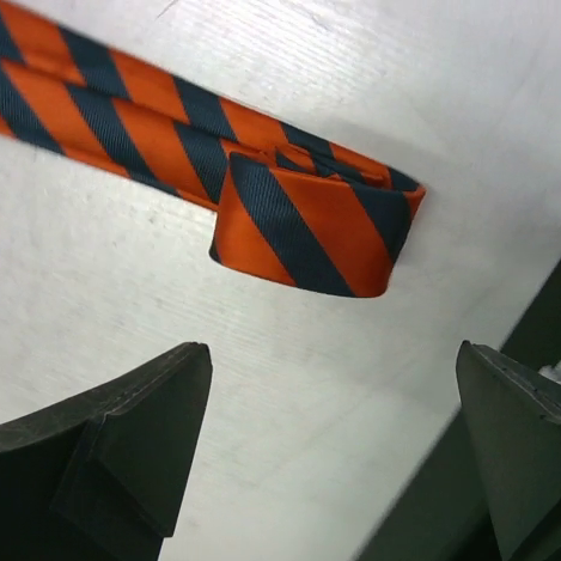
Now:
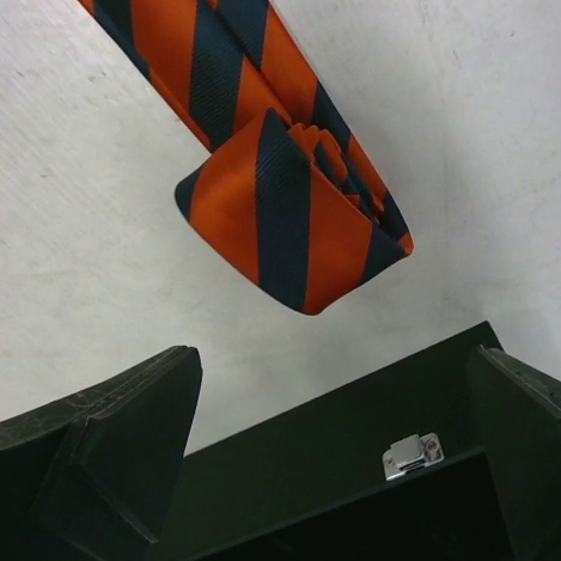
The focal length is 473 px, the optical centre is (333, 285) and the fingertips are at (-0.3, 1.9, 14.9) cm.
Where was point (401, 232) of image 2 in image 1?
[409, 188]
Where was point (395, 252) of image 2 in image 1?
[399, 200]
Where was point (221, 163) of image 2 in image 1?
[224, 210]
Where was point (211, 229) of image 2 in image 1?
[242, 261]
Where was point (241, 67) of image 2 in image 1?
[222, 146]
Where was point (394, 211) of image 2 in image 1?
[403, 178]
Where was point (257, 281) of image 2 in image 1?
[294, 283]
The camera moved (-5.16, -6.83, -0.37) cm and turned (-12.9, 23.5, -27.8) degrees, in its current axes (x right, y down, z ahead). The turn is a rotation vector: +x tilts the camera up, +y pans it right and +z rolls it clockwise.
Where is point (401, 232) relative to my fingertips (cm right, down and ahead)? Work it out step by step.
Same point in image 1: (409, 188)
Lens distortion: small
Without the rotation = (409, 188) rotated by (12.9, -23.5, 27.8) degrees = (284, 76)
Disparity in y = 76 - 232 = -156 px
Pixels from centre = 76 - 285 = -209 px
Depth = (focal length × move down - pixels from centre × move ahead) / disparity = (473 × (-6.83) - (-209) × (-0.37)) / (-156) = (-3230.59 - 77.33) / (-156) = -3307.92 / (-156) = 21.2 cm
Right of the camera = (x - centre x) × depth / focal length = (401 - 333) × 21.2 / 473 = 3.0 cm
Down from the camera = (y - centre y) × depth / focal length = (232 - 285) × 21.2 / 473 = -2.4 cm
From the fingertips = (right, down, depth) - fingertips = (3.0, -2.4, 21.2) - (-0.3, 1.9, 14.9) = (3.3, -4.3, 6.3) cm
Between the fingers? no
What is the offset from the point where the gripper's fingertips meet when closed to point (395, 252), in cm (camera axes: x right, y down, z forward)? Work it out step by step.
Same point in image 1: (399, 200)
Lens distortion: small
Without the rotation = (399, 200) rotated by (12.9, -23.5, 27.8) degrees = (269, 81)
Disparity in y = 81 - 252 = -171 px
Pixels from centre = 81 - 285 = -204 px
Depth = (focal length × move down - pixels from centre × move ahead) / disparity = (473 × (-6.83) - (-204) × (-0.37)) / (-171) = (-3230.59 - 75.48) / (-171) = -3306.07 / (-171) = 19.3 cm
Right of the camera = (x - centre x) × depth / focal length = (395 - 333) × 19.3 / 473 = 2.5 cm
Down from the camera = (y - centre y) × depth / focal length = (252 - 285) × 19.3 / 473 = -1.3 cm
From the fingertips = (right, down, depth) - fingertips = (2.5, -1.3, 19.3) - (-0.3, 1.9, 14.9) = (2.8, -3.2, 4.4) cm
Between the fingers? no
